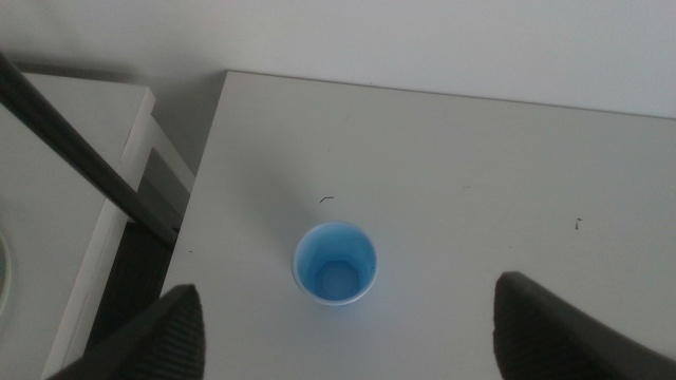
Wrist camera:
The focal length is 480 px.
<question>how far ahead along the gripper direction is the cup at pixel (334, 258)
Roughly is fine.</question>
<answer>31 cm</answer>
